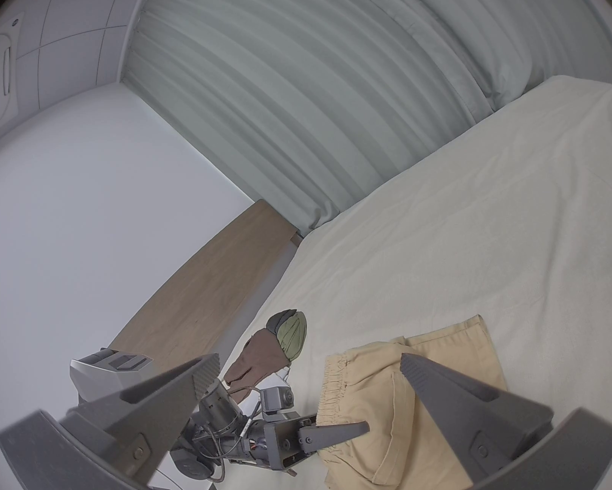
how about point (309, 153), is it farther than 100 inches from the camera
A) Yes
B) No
B) No
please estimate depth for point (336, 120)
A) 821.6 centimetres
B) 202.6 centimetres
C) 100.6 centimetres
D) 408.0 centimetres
C) 100.6 centimetres
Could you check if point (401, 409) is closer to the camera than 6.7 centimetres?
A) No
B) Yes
A) No
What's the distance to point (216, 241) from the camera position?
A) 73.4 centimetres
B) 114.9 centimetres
B) 114.9 centimetres
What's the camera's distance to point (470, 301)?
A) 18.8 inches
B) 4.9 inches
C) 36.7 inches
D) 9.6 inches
D) 9.6 inches
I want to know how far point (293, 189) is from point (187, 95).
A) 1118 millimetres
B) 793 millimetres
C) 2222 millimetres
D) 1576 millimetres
A) 1118 millimetres
